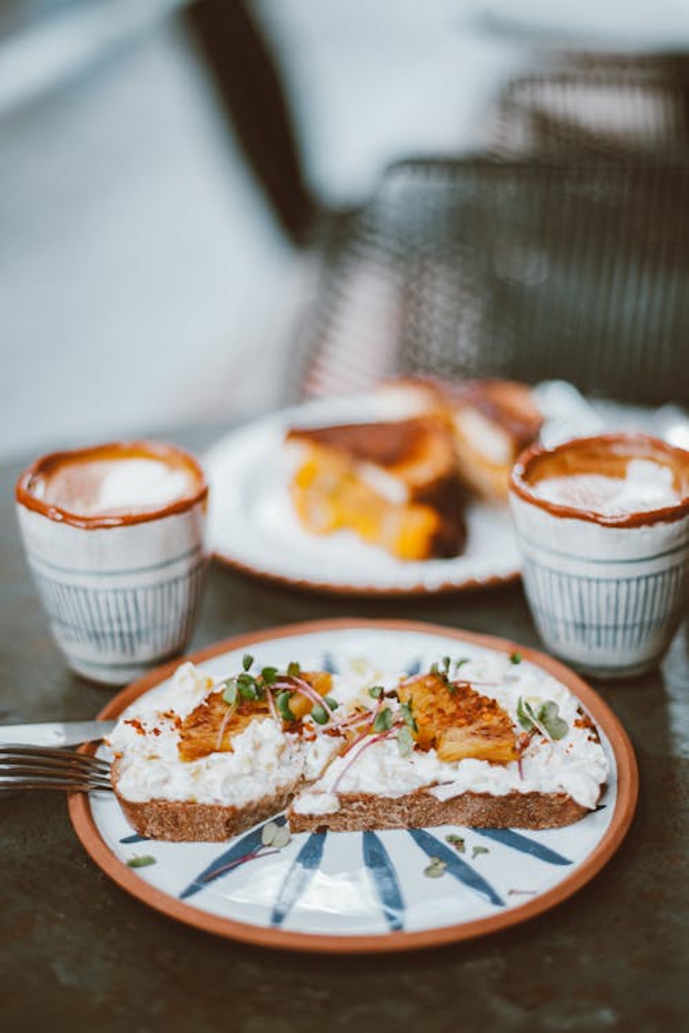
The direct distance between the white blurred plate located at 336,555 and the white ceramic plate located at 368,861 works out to 28.9 centimeters.
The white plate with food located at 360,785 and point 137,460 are 22.4 centimeters apart.
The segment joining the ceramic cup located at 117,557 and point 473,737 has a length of 17.6 centimeters.
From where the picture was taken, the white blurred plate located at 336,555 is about 89.9 centimeters away.
